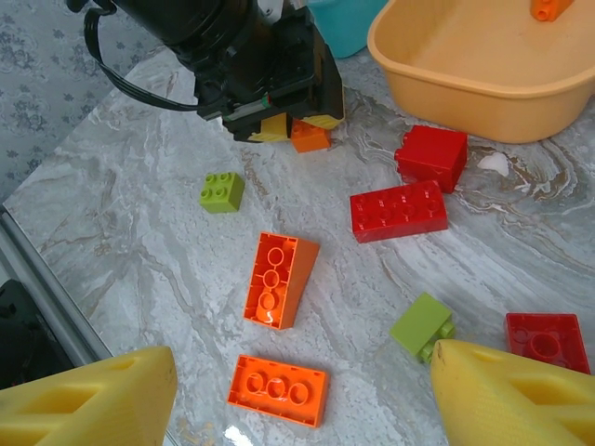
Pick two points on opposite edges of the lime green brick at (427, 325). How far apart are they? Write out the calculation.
Physical size ≈ 3.2 cm
Opposite edges: (406, 350), (444, 306)
Size in pixels = √((444 − 406)² + (350 − 306)²) = 58 px
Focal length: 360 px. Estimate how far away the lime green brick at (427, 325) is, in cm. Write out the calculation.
Distance from the camera = focal length × physical size ÷ size in pixels = 360 × 3.2 ÷ 58 = 19.9 cm
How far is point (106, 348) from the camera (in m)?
0.313
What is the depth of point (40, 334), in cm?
33.5
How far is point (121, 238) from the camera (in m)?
0.372
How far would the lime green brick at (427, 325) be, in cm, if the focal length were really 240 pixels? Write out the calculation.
Distance from the camera = focal length × physical size ÷ size in pixels = 240 × 3.2 ÷ 58 = 13.2 cm
